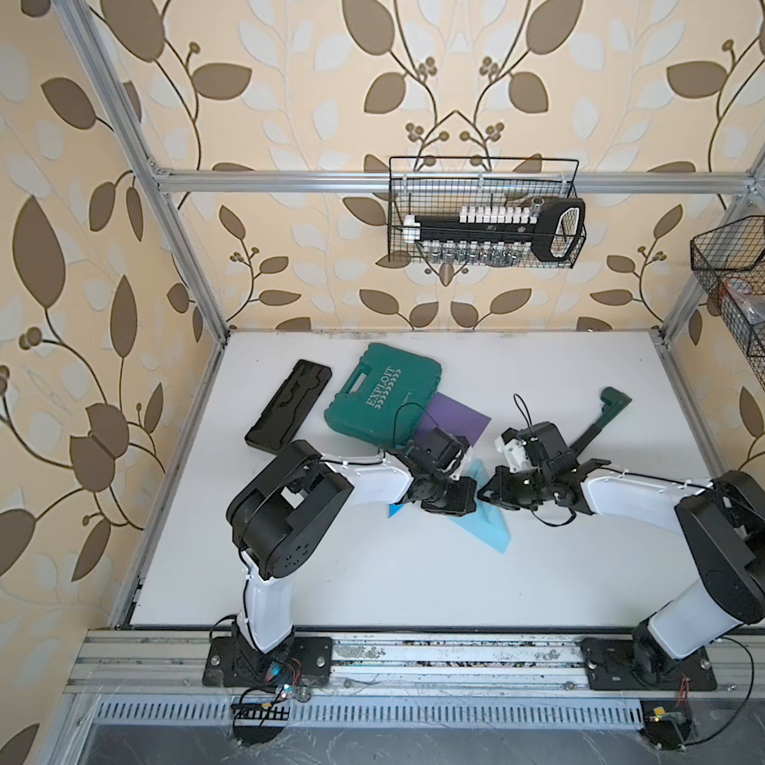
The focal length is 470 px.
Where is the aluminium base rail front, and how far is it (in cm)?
(364, 666), 75.6 cm
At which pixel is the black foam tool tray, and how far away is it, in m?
(280, 422), 1.037 m
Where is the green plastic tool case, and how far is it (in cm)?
(386, 399), 103.0 cm
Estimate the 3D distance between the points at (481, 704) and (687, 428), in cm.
71.1
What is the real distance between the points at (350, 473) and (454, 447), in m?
0.259
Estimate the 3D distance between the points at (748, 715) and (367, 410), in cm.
80.7
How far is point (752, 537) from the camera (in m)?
0.491
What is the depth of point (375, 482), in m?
0.600
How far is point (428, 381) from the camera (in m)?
1.071
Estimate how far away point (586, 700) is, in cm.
71.8
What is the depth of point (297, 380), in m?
1.108
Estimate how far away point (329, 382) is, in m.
1.129
